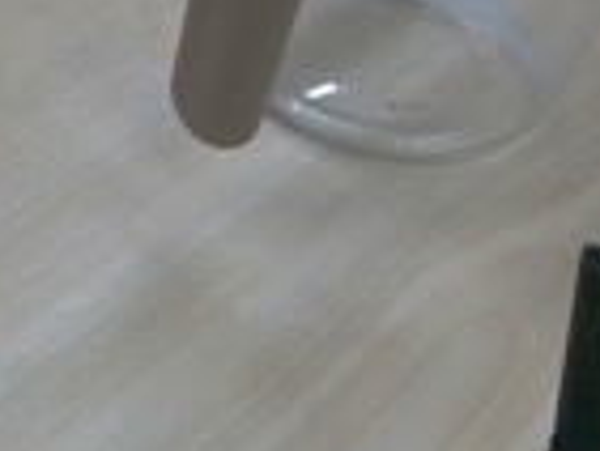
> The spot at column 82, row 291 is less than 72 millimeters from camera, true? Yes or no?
No.
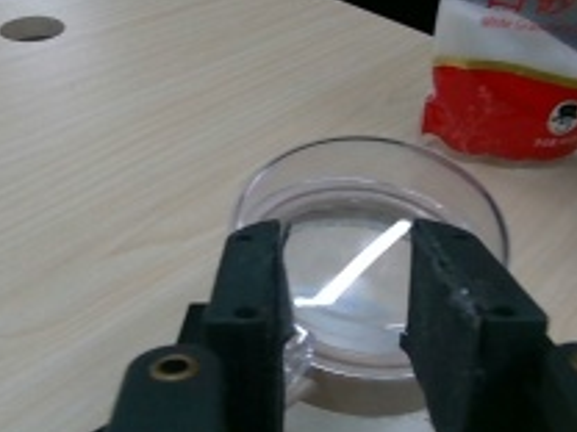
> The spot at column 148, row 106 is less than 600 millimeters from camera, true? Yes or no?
Yes.
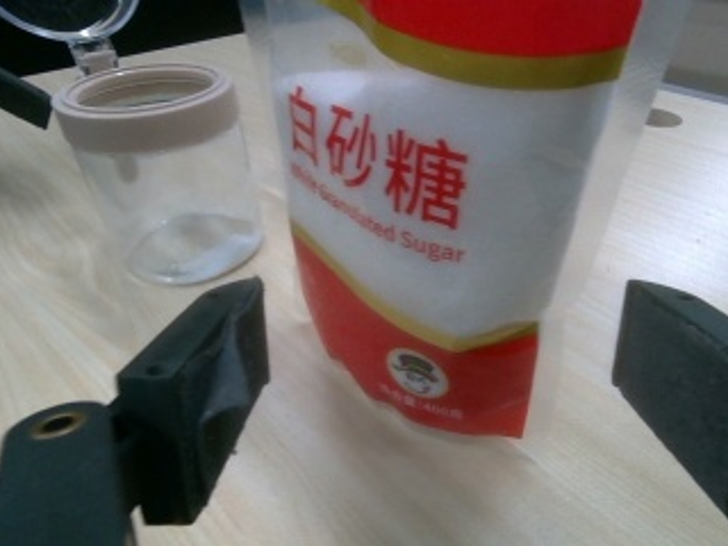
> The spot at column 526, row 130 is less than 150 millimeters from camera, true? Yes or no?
Yes.
